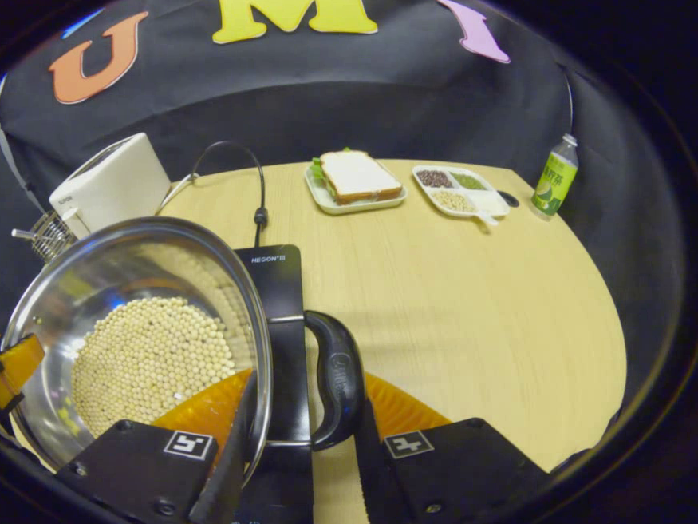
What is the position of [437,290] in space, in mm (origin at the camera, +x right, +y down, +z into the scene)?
(108, 37, 295)

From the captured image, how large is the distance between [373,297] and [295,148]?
476 mm

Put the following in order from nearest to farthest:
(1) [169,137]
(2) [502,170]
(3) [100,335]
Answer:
1. (3) [100,335]
2. (1) [169,137]
3. (2) [502,170]

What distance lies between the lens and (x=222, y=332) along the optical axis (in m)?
0.172

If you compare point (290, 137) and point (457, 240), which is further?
point (290, 137)

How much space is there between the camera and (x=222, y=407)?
3.29 inches

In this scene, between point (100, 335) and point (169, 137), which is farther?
point (169, 137)

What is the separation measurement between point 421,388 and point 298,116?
61.4 cm

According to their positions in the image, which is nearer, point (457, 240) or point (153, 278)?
point (153, 278)

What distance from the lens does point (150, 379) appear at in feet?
0.442

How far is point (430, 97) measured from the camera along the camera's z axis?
50.9 cm

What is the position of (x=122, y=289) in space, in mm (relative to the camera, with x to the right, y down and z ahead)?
(-217, 28, 177)

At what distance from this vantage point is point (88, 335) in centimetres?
14.2

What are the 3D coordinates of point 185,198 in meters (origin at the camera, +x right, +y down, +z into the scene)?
(-0.310, -0.147, 0.413)

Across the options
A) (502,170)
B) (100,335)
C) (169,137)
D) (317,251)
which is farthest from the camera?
(502,170)

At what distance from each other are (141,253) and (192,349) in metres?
0.108

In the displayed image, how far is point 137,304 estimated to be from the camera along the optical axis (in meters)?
0.176

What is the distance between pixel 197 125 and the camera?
431 millimetres

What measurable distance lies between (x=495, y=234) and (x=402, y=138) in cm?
39.2

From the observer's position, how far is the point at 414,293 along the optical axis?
11.47 inches

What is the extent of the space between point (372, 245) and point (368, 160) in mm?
202

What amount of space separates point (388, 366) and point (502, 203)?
0.393 metres

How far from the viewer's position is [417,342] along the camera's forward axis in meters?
0.248
